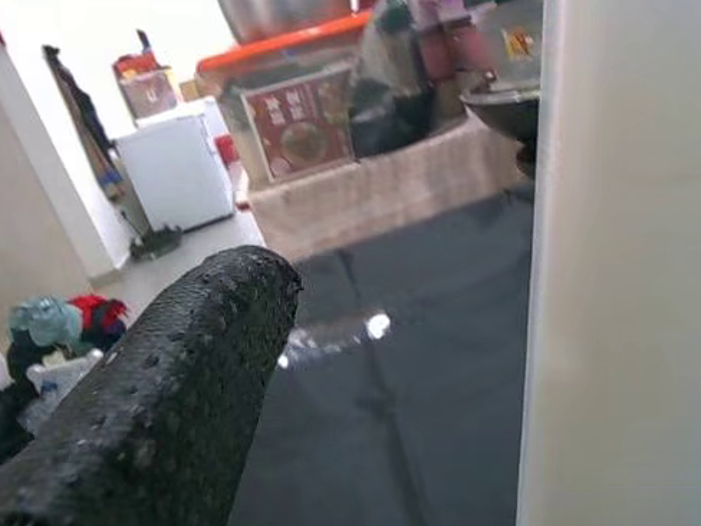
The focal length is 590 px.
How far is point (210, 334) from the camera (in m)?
0.073
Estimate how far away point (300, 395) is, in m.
0.445
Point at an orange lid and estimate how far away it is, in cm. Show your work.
Location: (216, 66)
Edges: (199, 73), (371, 12)
Size in the image = √((371 - 199)² + (73 - 12)²) = 182 px
True size ≈ 35.6 cm
Distance = focal length · true size / size in the image = 590 · 35.6 / 182 = 115.4 cm
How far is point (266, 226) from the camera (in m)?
1.167
